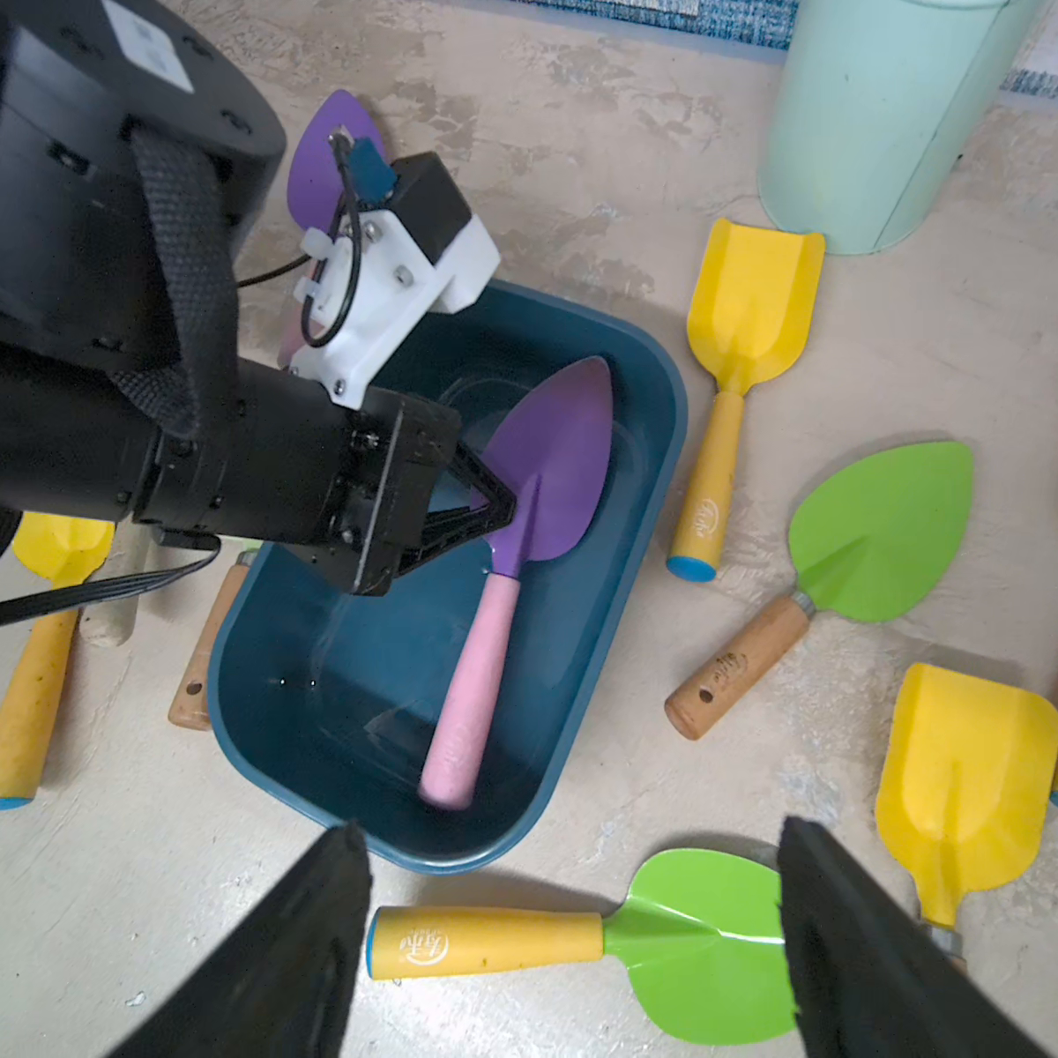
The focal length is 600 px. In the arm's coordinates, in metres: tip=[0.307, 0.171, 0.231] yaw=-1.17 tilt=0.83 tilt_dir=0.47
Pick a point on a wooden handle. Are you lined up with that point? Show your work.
Wooden handle: pixel (733, 670)
Going straight down, the gripper lands at: (601, 798)
Gap right in the image ≈ 0.063 m
Gap up in the image ≈ 0.054 m
Image right, in the arm's axes = (cos(yaw), sin(yaw)) = (cos(-1.17), sin(-1.17)) = (0.390, -0.921)
Image up, in the arm's axes = (-sin(yaw), cos(yaw)) = (0.921, 0.390)
Move = gap right * image right + gap up * image up = 0.063 * (0.390, -0.921) + 0.054 * (0.921, 0.390) = (0.074, -0.037) m
Target = tip + move = (0.307, 0.171) + (0.074, -0.037) = (0.381, 0.134) m
Distance to move = sqrt(0.074^2 + (-0.037)^2) = 0.083 m
Lined up (within 0.02 m)? 0.083 >= 0.02, so no
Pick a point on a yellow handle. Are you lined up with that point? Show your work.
Yellow handle: pixel (422, 942)
Going straight down, the gripper lands at: (601, 798)
Gap right in the image ≈ -0.078 m
Gap up in the image ≈ -0.053 m
Image right, in the arm's axes = (cos(yaw), sin(yaw)) = (cos(-1.17), sin(-1.17)) = (0.390, -0.921)
Image up, in the arm's axes = (-sin(yaw), cos(yaw)) = (0.921, 0.390)
Move = gap right * image right + gap up * image up = -0.078 * (0.390, -0.921) + (-0.053) * (0.921, 0.390) = (-0.079, 0.051) m
Target = tip + move = (0.307, 0.171) + (-0.079, 0.051) = (0.228, 0.222) m
Distance to move = sqrt((-0.079)^2 + 0.051^2) = 0.094 m
Lined up (within 0.02 m)? 0.094 >= 0.02, so no
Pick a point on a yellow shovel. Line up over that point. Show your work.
Yellow shovel: pixel (757, 284)
Going straight down, the gripper lands at: (601, 798)
Gap right in the image ≈ 0.098 m
Gap up in the image ≈ 0.268 m
Image right, in the arm's axes = (cos(yaw), sin(yaw)) = (cos(-1.17), sin(-1.17)) = (0.390, -0.921)
Image up, in the arm's axes = (-sin(yaw), cos(yaw)) = (0.921, 0.390)
Move = gap right * image right + gap up * image up = 0.098 * (0.390, -0.921) + 0.268 * (0.921, 0.390) = (0.285, 0.014) m
Target = tip + move = (0.307, 0.171) + (0.285, 0.014) = (0.592, 0.185) m
Distance to move = sqrt(0.285^2 + 0.014^2) = 0.285 m
Lined up to begin with (within 0.02 m)? 0.285 >= 0.02, so no
